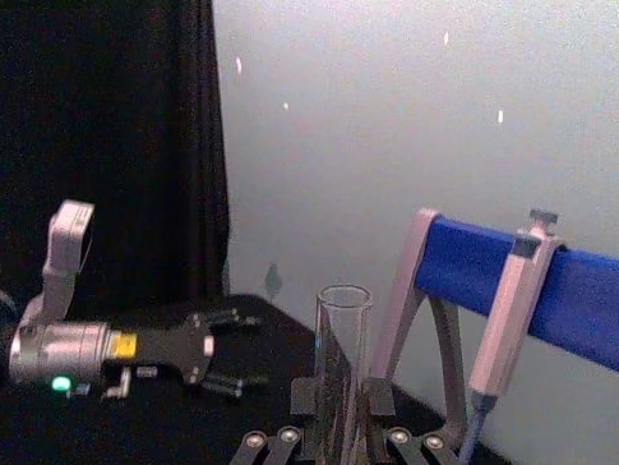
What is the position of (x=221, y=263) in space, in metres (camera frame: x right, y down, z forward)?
(-0.197, 0.070, 1.129)

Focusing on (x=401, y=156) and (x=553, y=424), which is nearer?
(x=553, y=424)

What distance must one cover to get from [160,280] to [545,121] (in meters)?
0.867

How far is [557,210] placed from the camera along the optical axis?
0.462 meters

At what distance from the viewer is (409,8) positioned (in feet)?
1.916

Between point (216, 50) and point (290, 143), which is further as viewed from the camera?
point (216, 50)

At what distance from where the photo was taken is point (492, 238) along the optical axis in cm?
39.9

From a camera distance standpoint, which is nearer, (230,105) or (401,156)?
(401,156)

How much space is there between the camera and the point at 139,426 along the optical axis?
1.900ft

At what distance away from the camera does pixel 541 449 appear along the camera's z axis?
0.500m

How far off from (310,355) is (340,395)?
629 millimetres

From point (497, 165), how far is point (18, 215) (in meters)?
0.841

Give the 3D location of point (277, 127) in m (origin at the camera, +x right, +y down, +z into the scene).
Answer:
(-0.055, -0.182, 0.872)

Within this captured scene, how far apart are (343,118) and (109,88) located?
51.8cm

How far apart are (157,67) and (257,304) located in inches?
20.30

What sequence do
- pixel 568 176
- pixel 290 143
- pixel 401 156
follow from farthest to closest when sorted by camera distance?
pixel 290 143 > pixel 401 156 > pixel 568 176

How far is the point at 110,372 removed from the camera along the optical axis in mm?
455

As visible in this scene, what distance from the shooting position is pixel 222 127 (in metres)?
1.061

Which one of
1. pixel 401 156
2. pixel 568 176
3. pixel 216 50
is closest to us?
pixel 568 176

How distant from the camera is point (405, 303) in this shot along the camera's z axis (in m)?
0.456

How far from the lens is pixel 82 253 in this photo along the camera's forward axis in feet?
1.278

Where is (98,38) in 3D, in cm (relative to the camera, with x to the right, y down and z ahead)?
(-39.6, -36.4, 94.6)
